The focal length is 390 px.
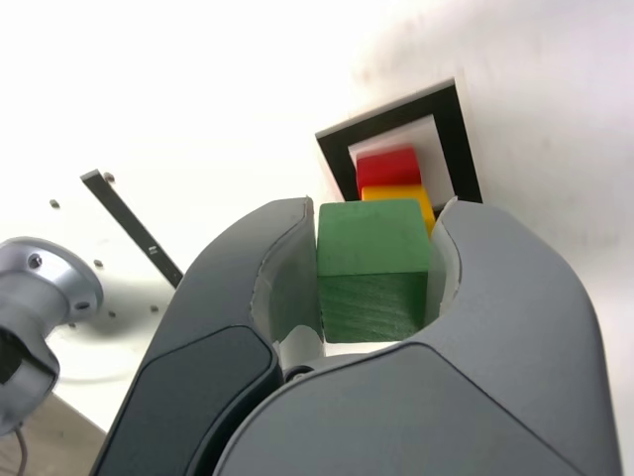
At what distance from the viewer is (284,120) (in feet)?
0.885

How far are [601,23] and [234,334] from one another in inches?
10.80

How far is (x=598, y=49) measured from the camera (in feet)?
0.752

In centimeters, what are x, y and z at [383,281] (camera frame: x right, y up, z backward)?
(2.0, -1.2, -11.0)

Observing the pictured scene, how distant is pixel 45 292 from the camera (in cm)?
34.8

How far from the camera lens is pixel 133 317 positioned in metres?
0.407

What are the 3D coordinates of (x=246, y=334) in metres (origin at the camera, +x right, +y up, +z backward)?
(-0.013, -0.018, -0.074)

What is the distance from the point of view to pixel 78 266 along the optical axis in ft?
1.183

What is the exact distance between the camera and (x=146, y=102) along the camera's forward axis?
0.271 m

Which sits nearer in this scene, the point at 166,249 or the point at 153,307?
the point at 166,249

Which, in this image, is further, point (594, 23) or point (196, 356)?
point (594, 23)

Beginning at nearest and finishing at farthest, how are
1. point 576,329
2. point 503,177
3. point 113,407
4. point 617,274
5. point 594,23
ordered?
point 576,329
point 594,23
point 503,177
point 617,274
point 113,407

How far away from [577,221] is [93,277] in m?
0.426

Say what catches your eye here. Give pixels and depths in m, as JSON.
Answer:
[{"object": "green cube", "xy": [373, 266], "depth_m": 0.111}, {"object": "red cube", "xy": [388, 166], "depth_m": 0.252}]

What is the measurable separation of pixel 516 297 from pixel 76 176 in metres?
0.337

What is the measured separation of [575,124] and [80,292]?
43.2 cm

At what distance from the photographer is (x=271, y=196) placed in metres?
0.306

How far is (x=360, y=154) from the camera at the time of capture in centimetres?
27.9
